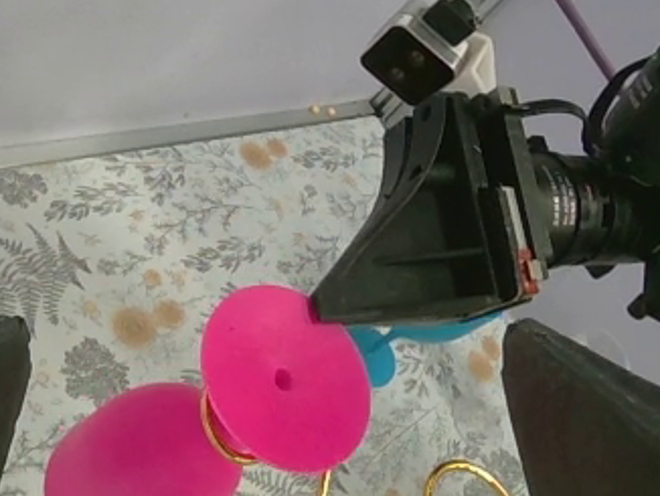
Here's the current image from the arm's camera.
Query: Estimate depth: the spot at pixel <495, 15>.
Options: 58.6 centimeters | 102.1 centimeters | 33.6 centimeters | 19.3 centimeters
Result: 102.1 centimeters
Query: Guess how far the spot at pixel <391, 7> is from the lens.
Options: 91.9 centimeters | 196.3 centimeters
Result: 91.9 centimeters
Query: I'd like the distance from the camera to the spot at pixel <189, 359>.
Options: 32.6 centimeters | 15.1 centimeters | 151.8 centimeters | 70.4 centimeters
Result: 70.4 centimeters
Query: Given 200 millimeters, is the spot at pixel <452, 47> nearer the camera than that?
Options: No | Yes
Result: No
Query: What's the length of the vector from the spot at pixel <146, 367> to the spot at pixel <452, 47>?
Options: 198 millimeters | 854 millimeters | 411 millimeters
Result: 411 millimeters
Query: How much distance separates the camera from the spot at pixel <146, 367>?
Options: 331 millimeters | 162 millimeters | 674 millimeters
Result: 674 millimeters
